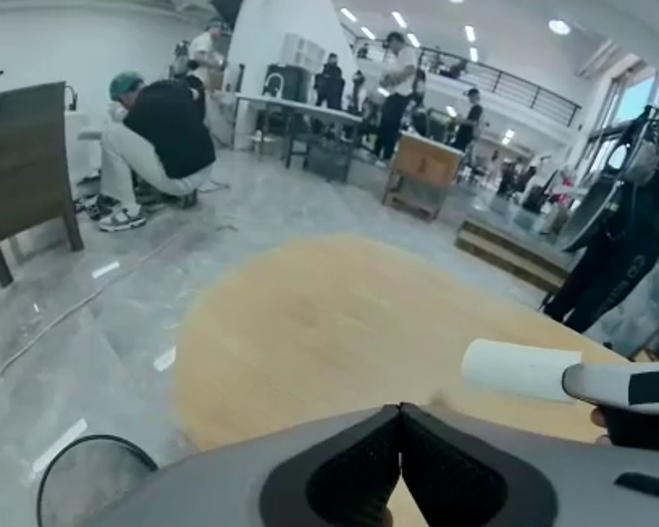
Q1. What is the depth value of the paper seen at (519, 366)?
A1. 0.15 m

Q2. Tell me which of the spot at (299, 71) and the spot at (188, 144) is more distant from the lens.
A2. the spot at (299, 71)

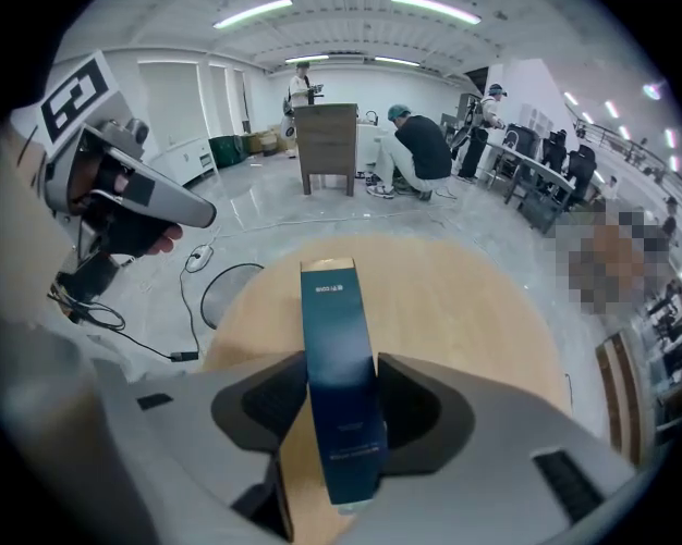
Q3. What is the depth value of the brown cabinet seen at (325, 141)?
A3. 1.05 m

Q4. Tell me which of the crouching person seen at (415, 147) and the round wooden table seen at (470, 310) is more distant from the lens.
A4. the crouching person

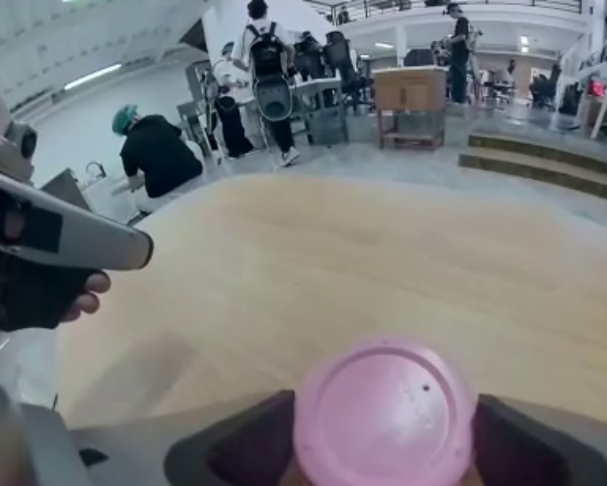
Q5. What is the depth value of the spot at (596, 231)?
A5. 0.14 m

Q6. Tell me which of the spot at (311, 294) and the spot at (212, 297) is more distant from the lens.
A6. the spot at (212, 297)

